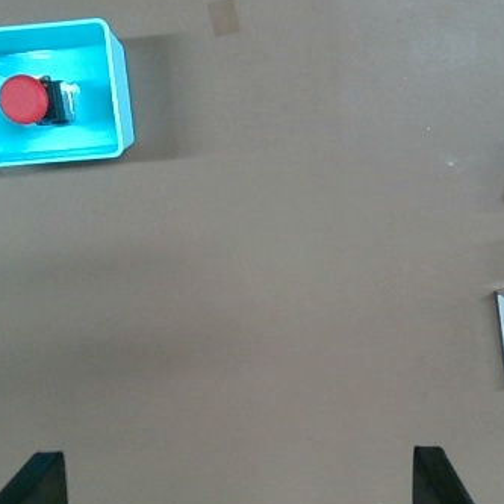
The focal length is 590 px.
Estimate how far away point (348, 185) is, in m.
0.55
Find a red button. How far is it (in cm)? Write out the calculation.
Position in the image: (24, 102)
Edges: (23, 74), (23, 123)
Size in pixels = 123 − 74 = 49 px
Real size ≈ 3.8 cm
Distance = focal length × real size / size in pixels = 590 × 3.8 / 49 = 45.8 cm
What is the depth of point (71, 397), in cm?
59.1
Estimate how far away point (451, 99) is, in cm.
54.0
